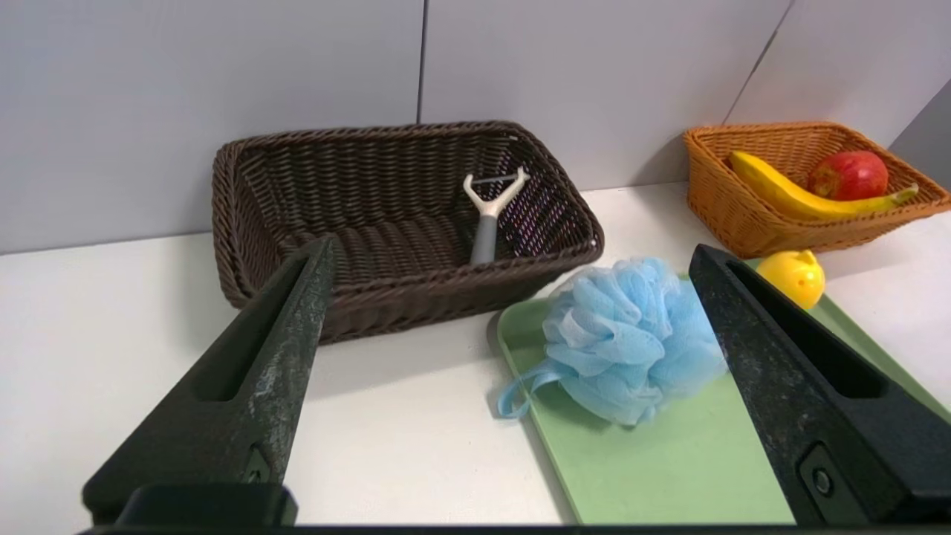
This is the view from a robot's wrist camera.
[request] Which way, right or left in the camera's view, would the banana move if kicked on the side turned toward the peeler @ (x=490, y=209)?
[reply] Right
[request] In Hebrew reading order, which of the peeler or the banana would be read last?
[reply] The peeler
